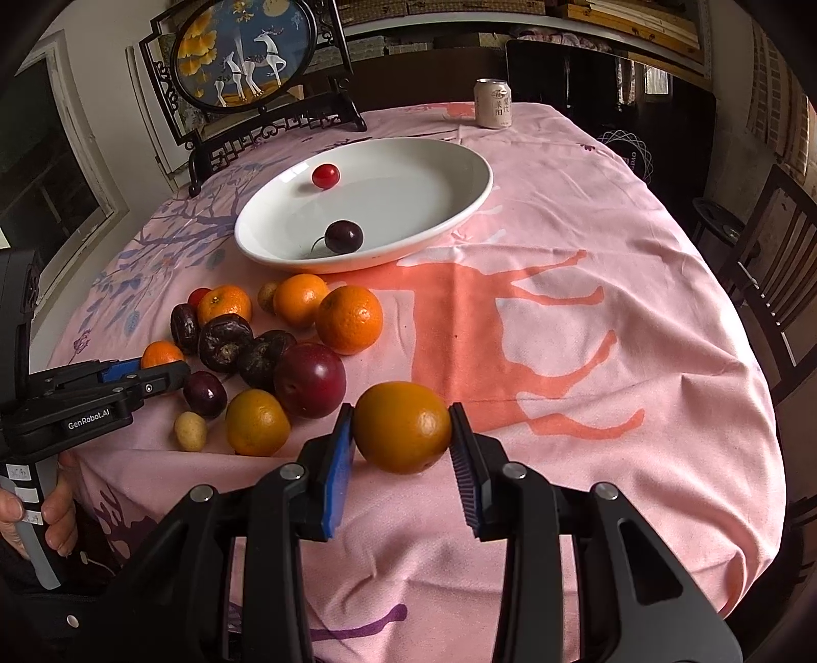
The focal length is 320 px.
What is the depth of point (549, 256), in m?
0.22
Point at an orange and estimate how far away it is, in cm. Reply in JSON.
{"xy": [401, 422], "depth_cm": 10.3}
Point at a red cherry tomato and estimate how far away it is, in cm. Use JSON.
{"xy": [325, 176], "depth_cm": 31.8}
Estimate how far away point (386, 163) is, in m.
0.35
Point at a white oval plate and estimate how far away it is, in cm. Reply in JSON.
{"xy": [407, 189], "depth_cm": 30.6}
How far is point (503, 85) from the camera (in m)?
0.39
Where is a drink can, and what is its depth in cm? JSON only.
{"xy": [491, 93], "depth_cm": 39.3}
